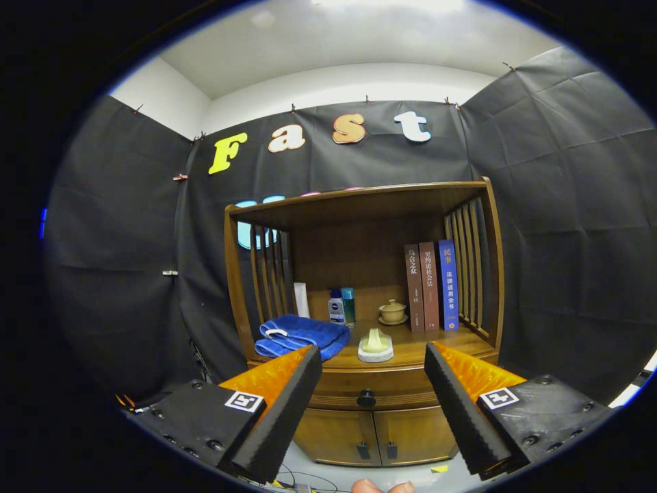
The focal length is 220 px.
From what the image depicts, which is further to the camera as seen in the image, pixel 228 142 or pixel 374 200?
pixel 228 142

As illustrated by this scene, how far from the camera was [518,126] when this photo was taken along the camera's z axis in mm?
629

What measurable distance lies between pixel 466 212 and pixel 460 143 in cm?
96.5

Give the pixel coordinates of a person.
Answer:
(361, 487)

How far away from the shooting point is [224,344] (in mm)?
1187

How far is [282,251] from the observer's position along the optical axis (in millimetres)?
758

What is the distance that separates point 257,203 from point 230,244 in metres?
0.82

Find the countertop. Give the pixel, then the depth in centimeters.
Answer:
[418, 346], 42.4 centimeters

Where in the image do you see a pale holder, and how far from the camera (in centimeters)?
(375,346), 39.6 centimeters

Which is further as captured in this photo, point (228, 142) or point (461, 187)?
point (228, 142)

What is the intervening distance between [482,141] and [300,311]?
135.1 centimetres

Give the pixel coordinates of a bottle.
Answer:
(337, 307)

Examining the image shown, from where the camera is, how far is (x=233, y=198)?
123.9 centimetres

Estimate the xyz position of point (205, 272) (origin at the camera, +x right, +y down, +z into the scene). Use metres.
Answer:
(-0.767, 0.166, 1.227)

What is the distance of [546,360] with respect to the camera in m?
0.47

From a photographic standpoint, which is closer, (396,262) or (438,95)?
(396,262)

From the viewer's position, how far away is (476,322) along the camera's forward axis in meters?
0.41

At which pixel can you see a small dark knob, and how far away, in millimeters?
[366,398], 314 millimeters

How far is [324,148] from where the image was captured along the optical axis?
119.2 cm

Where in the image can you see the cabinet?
[374, 424]

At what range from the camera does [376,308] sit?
70.0 cm

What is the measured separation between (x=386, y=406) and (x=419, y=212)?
573 millimetres

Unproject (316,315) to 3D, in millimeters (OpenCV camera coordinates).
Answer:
(-49, 275, 749)
